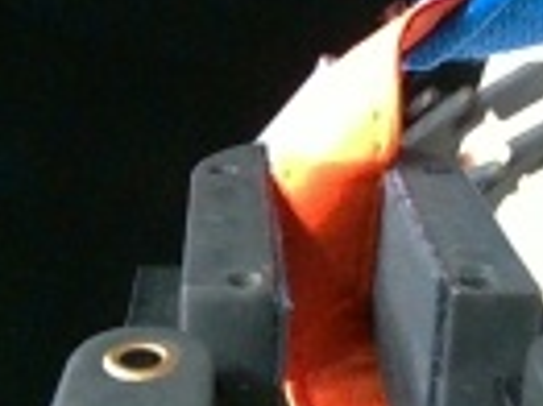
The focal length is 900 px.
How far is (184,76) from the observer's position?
52.02 inches

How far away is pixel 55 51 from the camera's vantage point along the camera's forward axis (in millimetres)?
1248

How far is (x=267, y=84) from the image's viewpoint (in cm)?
136.6

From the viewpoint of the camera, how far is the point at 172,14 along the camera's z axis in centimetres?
128.5

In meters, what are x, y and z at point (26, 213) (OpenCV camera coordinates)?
(-0.358, 0.014, 1.313)

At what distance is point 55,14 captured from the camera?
4.037ft

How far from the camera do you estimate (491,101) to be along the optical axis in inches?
17.62

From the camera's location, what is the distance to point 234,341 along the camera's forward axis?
7.8 cm

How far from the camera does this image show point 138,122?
132.3 cm

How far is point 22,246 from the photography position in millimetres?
1329
